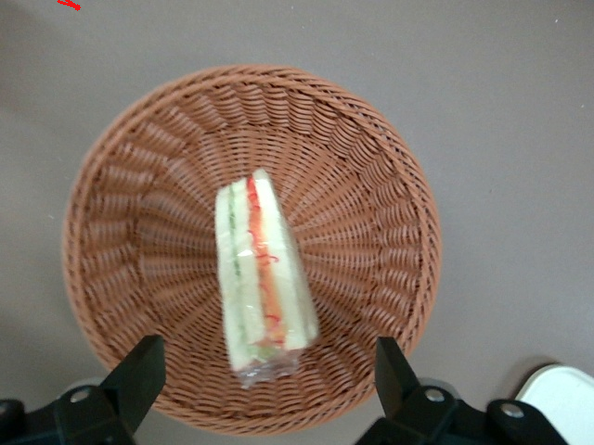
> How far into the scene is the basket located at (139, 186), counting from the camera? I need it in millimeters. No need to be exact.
Roughly 305 millimetres.
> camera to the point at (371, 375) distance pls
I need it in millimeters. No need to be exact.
Roughly 286 millimetres.
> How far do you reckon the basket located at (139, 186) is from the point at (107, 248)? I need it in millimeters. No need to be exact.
Roughly 58 millimetres.
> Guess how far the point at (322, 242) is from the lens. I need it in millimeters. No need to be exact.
Roughly 314 millimetres.
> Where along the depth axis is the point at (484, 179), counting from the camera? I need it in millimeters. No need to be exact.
Roughly 332 millimetres.
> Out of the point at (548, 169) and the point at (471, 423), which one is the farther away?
The point at (548, 169).
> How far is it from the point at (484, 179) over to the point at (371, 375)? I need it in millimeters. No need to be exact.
Roughly 204 millimetres.
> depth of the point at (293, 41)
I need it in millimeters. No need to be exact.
Roughly 316 millimetres.
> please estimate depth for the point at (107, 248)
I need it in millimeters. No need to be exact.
Roughly 298 millimetres.
